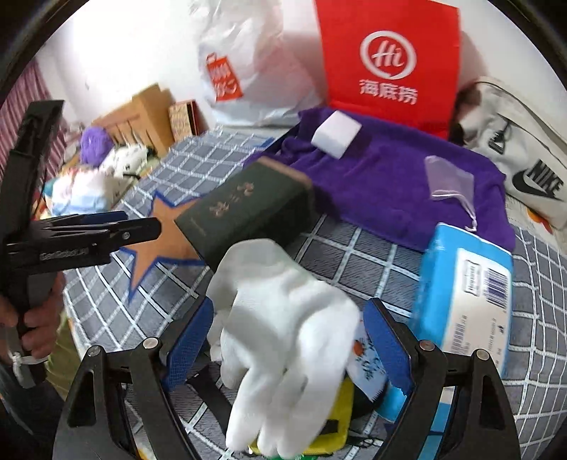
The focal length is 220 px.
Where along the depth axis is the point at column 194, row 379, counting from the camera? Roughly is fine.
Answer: The distance from the camera to the point at column 194, row 379 is 0.16 meters.
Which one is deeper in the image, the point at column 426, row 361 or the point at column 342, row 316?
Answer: Comparing the point at column 342, row 316 with the point at column 426, row 361, the object at greater depth is the point at column 342, row 316.
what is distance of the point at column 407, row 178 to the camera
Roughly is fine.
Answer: The scene depth at the point at column 407, row 178 is 0.26 meters.
